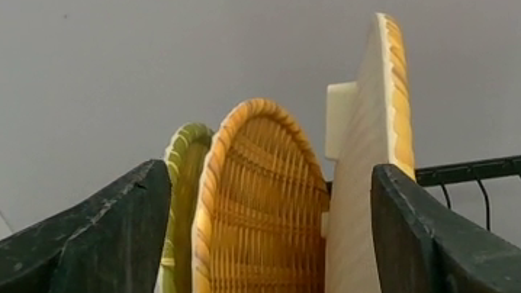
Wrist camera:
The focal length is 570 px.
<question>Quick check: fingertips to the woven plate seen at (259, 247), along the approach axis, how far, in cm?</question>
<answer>4.2 centimetres</answer>
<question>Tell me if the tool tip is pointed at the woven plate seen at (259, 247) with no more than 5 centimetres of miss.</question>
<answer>Nope</answer>
